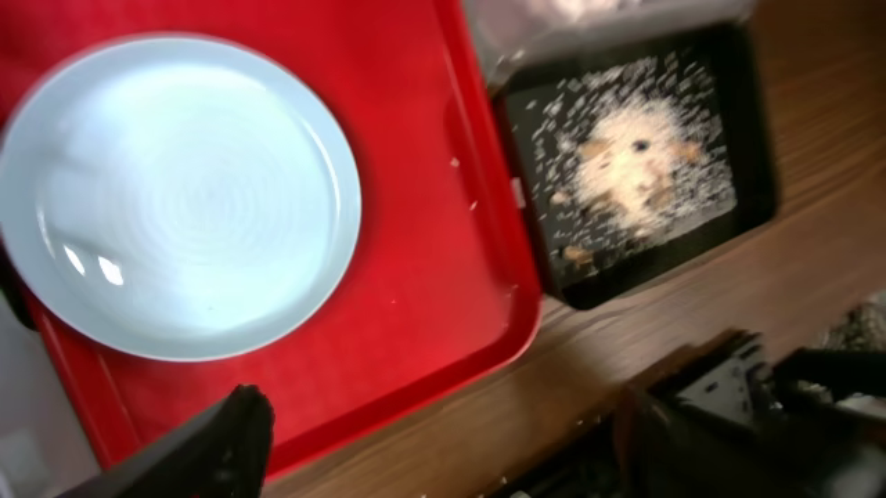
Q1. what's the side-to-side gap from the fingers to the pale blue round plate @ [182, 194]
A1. Left: 155 millimetres.

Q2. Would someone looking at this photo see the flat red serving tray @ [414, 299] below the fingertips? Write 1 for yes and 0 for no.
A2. 0.

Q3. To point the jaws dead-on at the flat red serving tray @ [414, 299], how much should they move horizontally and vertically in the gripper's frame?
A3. Left: 21 millimetres, then down: 101 millimetres.

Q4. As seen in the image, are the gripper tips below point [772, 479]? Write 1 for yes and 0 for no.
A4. 0.

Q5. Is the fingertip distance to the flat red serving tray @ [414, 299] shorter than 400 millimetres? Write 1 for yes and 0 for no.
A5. 1

